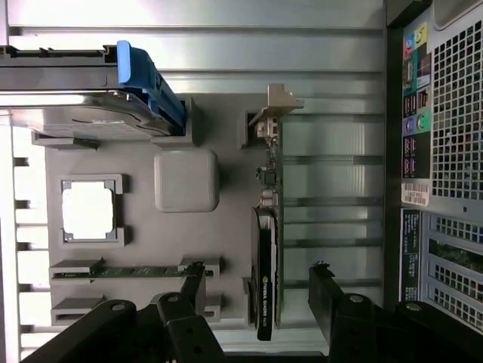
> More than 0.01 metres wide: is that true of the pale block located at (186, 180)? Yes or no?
yes
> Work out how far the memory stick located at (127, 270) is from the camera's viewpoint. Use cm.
26.4 centimetres
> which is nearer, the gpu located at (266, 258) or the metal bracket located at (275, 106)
the metal bracket
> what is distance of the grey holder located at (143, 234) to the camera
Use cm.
27.3 centimetres
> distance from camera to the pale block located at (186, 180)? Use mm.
133 millimetres
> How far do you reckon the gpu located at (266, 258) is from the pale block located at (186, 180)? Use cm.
9.4 centimetres
